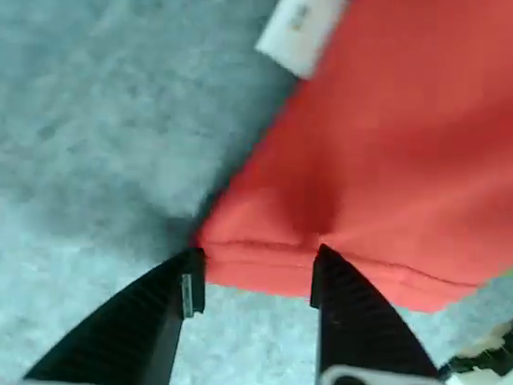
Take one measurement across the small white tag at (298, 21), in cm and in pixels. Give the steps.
True size: about 1.4 cm
Endpoints: (274, 9), (328, 37)
Size in the image = sqrt((328 - 274)^2 + (37 - 9)^2) = 61 px
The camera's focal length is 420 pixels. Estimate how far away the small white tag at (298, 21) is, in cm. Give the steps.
Depth = focal length * true size / size in the image = 420 * 1.4 / 61 = 9.6 cm
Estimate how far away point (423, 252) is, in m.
0.138
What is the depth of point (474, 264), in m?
0.145
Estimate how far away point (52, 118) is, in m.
0.090
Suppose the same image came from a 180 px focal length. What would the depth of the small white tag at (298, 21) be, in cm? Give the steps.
Depth = focal length * true size / size in the image = 180 * 1.4 / 61 = 4.1 cm
